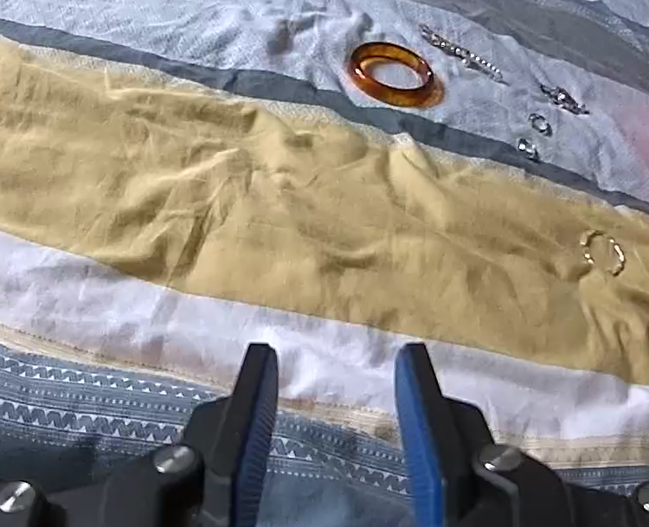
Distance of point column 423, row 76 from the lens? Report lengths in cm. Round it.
About 44 cm.
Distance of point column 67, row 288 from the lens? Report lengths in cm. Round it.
About 27 cm.
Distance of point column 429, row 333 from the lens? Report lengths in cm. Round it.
About 30 cm.
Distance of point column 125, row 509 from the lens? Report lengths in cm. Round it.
About 7 cm.
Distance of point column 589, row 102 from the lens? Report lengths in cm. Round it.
About 49 cm.
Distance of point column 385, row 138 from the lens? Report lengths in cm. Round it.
About 38 cm.
